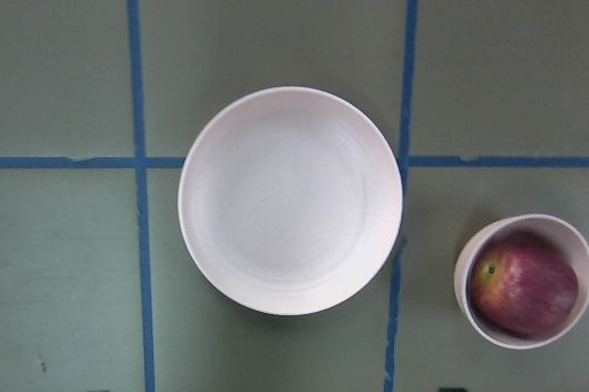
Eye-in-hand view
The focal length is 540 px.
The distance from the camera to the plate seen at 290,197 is 49 cm.
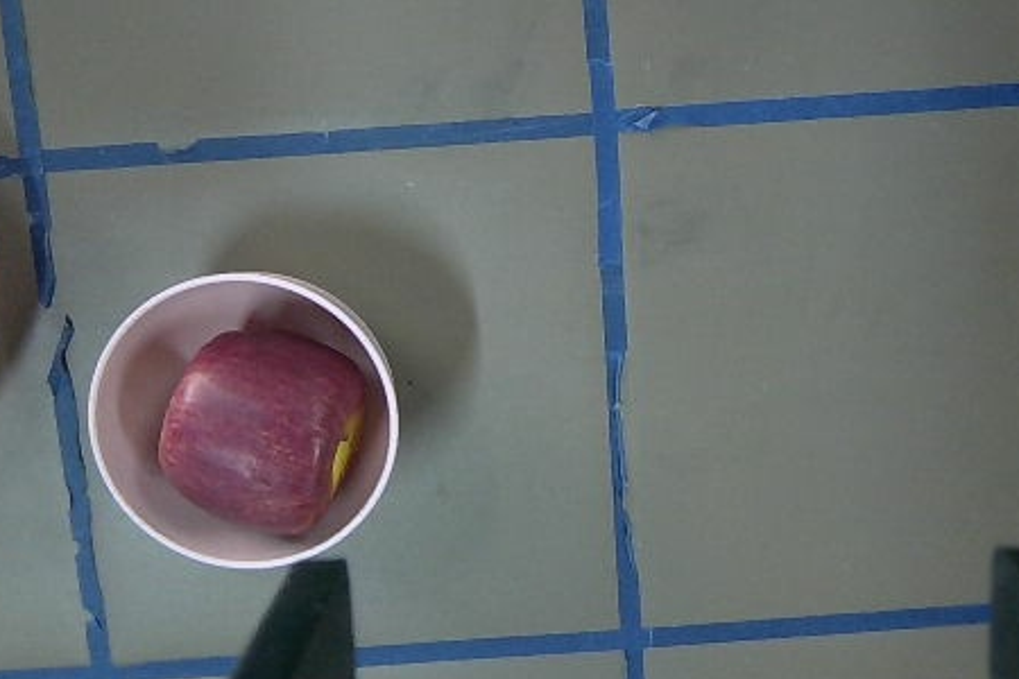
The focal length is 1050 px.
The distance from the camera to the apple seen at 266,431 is 39 cm.
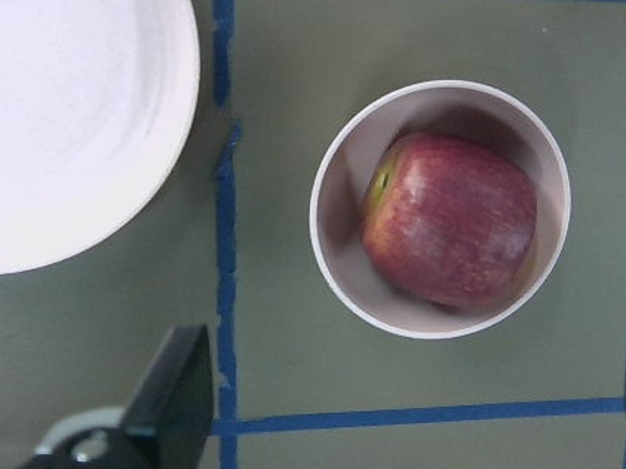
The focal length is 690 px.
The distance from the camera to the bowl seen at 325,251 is 31 cm.
